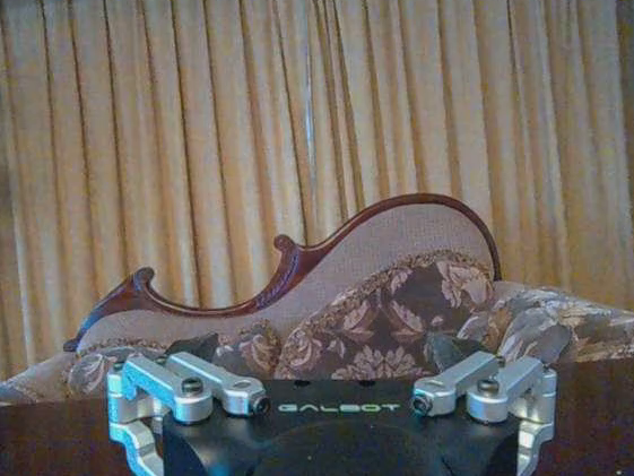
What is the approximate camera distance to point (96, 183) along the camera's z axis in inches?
88.12

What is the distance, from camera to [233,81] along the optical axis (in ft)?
7.292

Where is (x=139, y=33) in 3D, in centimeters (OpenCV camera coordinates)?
(-90.8, -104.8, 222.3)

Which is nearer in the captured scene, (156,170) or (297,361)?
(297,361)

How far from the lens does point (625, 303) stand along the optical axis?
2.224 meters

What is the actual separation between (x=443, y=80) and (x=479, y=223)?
916 millimetres

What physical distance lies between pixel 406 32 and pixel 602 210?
1342 millimetres

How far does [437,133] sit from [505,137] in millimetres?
340

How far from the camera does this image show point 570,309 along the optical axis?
3.766 feet

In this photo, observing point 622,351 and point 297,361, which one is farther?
point 297,361

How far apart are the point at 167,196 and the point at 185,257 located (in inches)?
12.81

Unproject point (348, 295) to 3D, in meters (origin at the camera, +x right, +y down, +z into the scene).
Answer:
(0.105, 0.194, 1.489)

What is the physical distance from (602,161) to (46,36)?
9.534 feet

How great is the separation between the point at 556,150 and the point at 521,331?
1.574 meters

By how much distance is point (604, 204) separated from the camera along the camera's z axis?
226.3cm

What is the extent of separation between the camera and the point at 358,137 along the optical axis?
2253mm

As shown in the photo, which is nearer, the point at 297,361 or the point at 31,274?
the point at 297,361

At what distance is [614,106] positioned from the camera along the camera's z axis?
2.225 metres

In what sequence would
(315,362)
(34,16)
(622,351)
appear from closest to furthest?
1. (622,351)
2. (315,362)
3. (34,16)

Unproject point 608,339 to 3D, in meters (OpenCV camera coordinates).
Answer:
(0.596, 0.208, 0.916)

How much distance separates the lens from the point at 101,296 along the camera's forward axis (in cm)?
224.0

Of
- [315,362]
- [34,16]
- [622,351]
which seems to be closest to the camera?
[622,351]

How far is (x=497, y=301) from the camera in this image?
1.411 meters
